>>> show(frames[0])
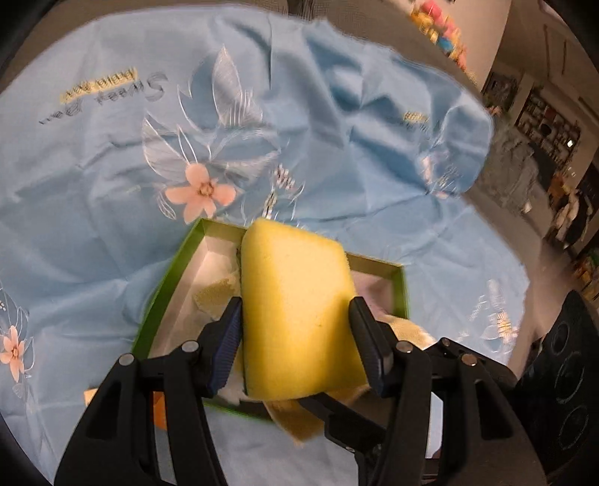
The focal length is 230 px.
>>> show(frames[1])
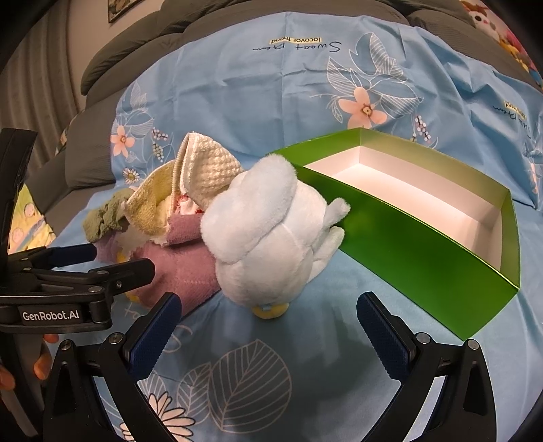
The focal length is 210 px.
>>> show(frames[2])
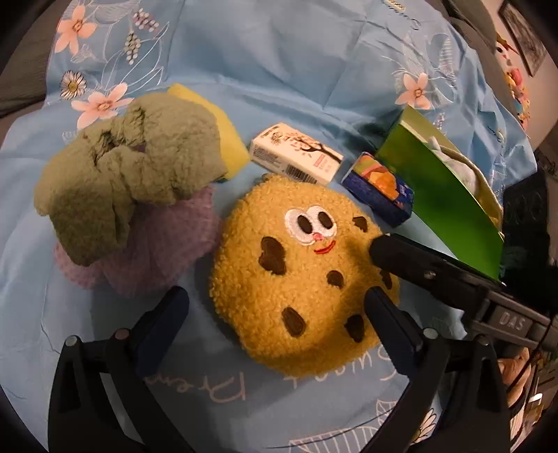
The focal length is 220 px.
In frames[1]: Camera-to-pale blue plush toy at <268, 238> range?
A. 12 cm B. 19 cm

A.

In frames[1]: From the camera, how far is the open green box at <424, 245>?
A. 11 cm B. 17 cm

A.

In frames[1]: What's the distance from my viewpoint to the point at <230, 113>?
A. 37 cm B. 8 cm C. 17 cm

A.

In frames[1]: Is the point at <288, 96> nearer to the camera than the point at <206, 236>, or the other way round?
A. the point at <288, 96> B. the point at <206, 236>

B.

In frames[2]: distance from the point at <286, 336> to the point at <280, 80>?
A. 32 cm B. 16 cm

A.

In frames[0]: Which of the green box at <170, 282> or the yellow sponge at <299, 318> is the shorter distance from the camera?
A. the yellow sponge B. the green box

A.

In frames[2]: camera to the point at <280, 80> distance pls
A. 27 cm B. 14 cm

A.

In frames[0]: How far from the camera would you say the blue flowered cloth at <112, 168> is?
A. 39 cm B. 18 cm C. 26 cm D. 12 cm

B.

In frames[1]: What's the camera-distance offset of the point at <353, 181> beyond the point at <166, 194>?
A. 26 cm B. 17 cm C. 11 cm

C.

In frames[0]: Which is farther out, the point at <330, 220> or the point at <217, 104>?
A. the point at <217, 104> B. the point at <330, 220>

B.

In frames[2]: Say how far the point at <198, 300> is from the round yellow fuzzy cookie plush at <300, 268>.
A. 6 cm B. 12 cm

A.

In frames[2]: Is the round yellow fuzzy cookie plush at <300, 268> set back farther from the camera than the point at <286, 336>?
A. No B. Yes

B.

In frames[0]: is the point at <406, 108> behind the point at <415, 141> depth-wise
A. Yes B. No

B.

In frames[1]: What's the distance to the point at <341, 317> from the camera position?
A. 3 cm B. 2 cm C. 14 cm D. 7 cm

C.

